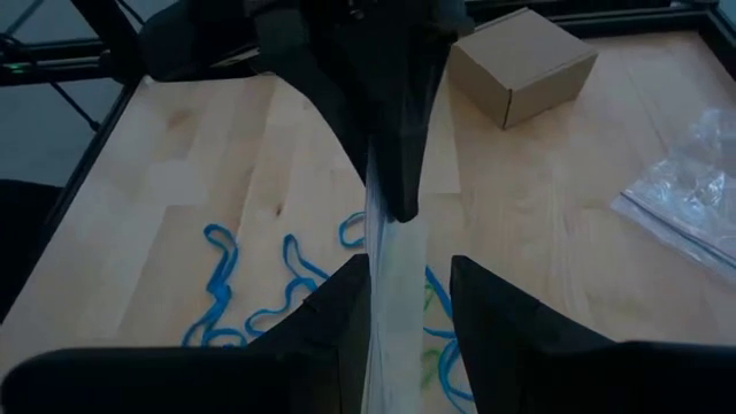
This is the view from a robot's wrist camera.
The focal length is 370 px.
(1) Where in the image can you see a small cardboard box? Not visible? Then just say 'N/A'.
Solution: (523, 63)
(2) What distance is the point at (257, 144) from the camera at?
Solution: Roughly 425mm from the viewpoint.
(3) is the point at (515, 292) further away than 40mm from cam
Reply YES or NO.
Solution: YES.
